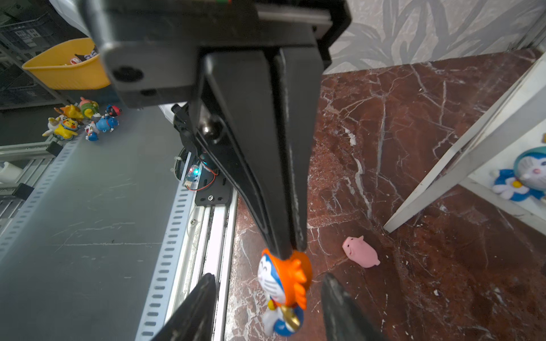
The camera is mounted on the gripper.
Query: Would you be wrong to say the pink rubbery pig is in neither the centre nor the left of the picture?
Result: no
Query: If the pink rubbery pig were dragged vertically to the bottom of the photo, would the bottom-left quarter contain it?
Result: no
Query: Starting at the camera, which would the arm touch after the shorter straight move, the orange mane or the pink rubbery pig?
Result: the orange mane
